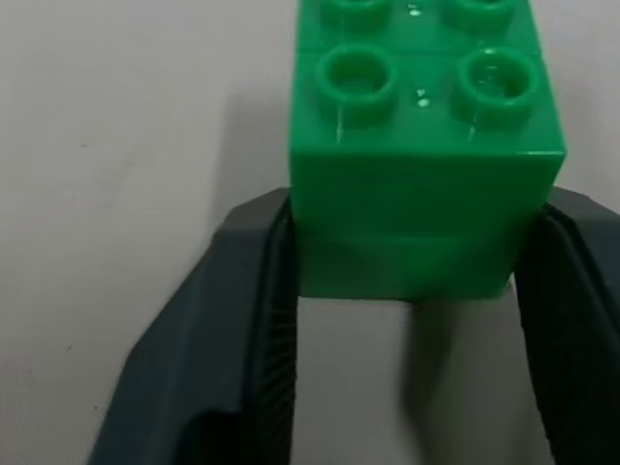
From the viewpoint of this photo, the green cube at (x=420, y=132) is 0.079 metres away.
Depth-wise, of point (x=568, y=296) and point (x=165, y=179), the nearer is point (x=568, y=296).
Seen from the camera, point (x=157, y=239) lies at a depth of 0.104 metres.
